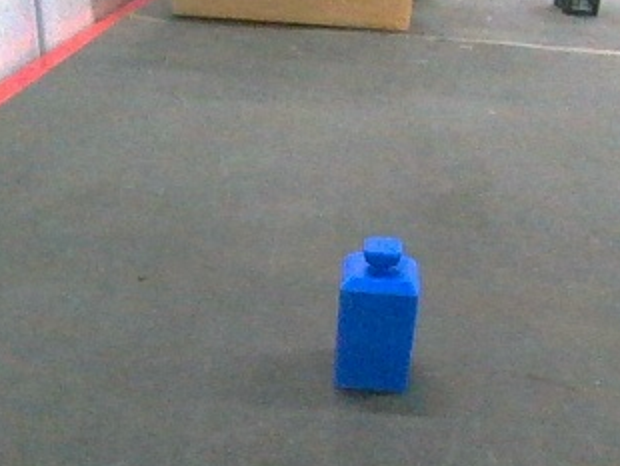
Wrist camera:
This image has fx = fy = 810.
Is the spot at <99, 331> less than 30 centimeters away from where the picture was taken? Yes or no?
No
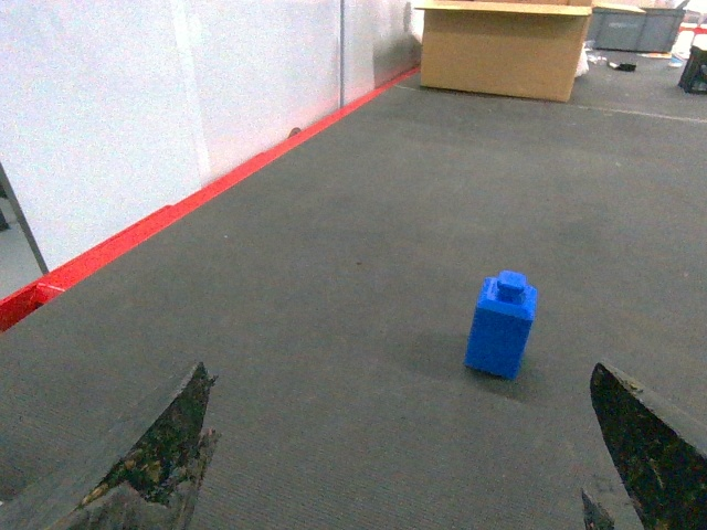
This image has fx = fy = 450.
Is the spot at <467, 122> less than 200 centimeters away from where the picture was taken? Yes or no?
Yes
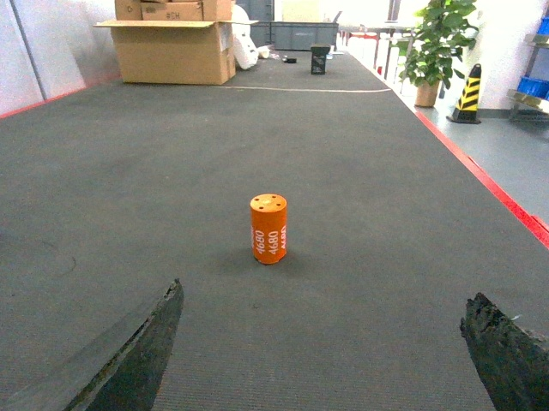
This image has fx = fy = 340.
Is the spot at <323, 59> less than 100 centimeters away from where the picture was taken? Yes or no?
No
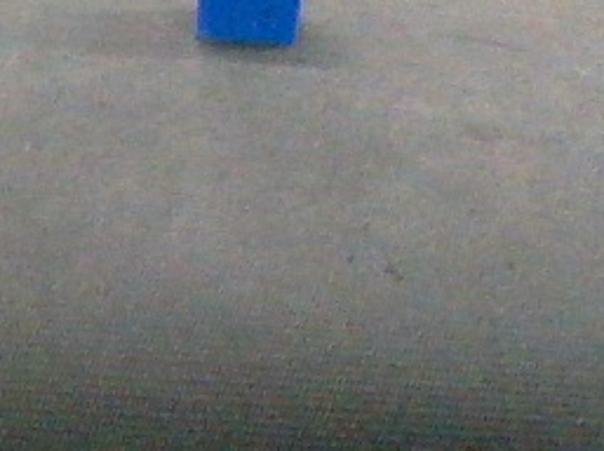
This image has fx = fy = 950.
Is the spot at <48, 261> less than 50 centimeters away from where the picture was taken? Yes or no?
Yes
